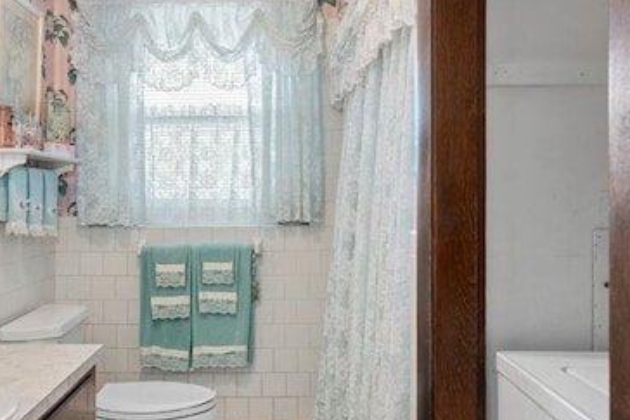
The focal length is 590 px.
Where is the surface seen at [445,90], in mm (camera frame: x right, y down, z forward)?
(252, -233, 1190)

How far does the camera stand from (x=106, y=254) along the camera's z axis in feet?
9.46

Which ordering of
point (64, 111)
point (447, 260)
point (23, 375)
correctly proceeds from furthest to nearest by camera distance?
point (64, 111)
point (23, 375)
point (447, 260)

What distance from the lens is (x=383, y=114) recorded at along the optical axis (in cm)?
183

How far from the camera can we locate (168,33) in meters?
2.89

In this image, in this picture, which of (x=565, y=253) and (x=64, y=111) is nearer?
(x=565, y=253)

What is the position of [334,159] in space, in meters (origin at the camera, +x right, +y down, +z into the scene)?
(0.09, -0.25, 3.00)

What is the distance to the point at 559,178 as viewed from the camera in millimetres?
1294

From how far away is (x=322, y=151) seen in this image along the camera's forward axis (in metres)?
2.96

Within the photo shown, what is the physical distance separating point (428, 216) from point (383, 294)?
1.81 ft

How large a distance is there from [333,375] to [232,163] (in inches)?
45.6

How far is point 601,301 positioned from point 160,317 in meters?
2.07

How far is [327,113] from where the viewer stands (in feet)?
9.77

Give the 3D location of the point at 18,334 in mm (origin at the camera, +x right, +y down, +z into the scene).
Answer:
(-1122, 471, 2105)

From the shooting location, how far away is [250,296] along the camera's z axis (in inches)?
114

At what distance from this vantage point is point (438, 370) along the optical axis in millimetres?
1188

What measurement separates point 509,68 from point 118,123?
2.11m

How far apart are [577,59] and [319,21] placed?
1834 millimetres

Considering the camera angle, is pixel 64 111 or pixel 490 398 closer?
pixel 490 398

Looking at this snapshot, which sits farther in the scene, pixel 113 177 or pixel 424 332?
pixel 113 177

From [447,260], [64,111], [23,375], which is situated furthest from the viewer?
[64,111]

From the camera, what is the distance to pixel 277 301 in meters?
2.97

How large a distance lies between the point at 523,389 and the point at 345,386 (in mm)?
1241
